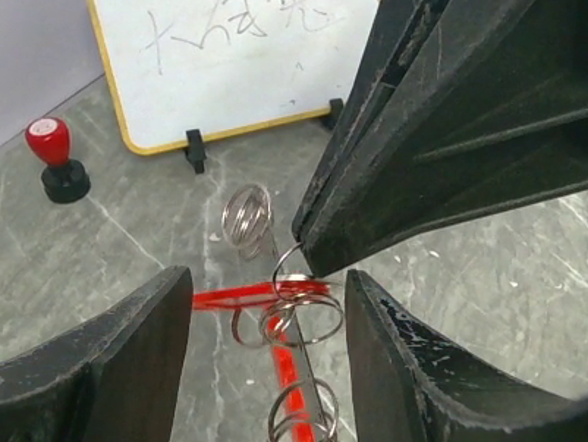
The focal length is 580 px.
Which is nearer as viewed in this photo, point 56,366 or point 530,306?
point 56,366

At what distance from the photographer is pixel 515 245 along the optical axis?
1.602 ft

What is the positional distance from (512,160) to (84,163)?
0.502 metres

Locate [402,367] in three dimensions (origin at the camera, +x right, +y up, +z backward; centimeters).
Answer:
(1.6, -2.2, -8.6)

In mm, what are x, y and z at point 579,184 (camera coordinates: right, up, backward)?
(70, 9, -140)

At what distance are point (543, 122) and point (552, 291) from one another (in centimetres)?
37.1

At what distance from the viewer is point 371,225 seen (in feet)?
0.455

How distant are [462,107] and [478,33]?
0.072ft

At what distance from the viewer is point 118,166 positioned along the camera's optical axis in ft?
1.856

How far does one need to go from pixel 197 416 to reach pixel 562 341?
271 mm

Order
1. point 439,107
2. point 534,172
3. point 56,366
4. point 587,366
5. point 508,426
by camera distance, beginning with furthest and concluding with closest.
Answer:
point 587,366, point 534,172, point 439,107, point 56,366, point 508,426

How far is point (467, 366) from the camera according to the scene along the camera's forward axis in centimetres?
8.7

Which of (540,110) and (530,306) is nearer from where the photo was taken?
(540,110)

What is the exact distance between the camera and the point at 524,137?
0.142 metres

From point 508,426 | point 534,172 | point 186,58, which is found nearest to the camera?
point 508,426

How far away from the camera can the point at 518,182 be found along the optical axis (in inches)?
5.64

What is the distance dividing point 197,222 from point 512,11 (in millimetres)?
432

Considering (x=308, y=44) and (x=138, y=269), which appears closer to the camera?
(x=138, y=269)

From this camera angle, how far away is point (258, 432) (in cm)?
38.3

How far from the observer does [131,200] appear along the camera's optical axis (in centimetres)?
53.3

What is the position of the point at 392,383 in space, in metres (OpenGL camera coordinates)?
(0.014, -0.024, -0.084)

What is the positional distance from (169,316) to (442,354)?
59mm

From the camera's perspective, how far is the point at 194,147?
21.12 inches
